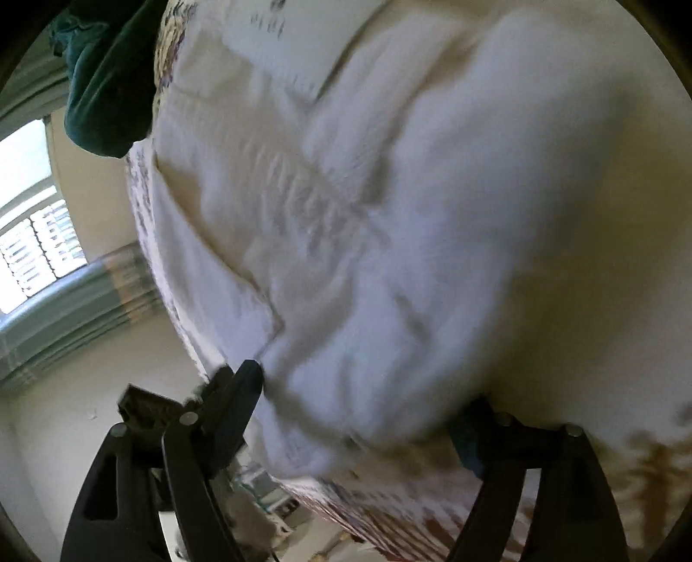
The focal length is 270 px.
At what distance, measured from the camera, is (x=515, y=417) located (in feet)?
0.228

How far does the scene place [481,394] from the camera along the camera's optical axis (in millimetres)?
76

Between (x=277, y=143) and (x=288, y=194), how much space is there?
0.077ft

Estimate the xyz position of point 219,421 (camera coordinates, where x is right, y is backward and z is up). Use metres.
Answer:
(-0.042, -0.076, -0.043)

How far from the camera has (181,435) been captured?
0.203 feet

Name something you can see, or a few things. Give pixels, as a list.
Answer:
- window (30, 242)
- pants (411, 216)

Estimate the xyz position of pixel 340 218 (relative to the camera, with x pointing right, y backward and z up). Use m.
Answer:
(-0.001, -0.081, 0.025)

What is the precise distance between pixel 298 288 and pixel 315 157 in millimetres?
49

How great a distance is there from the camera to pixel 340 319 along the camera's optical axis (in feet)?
0.302

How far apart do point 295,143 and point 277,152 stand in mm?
10

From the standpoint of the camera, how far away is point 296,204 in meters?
0.087

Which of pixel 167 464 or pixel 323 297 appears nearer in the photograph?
pixel 167 464

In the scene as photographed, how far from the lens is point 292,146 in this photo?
84 mm

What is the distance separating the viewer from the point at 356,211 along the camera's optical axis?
0.077 metres

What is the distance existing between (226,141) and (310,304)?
0.307ft

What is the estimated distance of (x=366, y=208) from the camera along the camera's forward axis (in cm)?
7.6
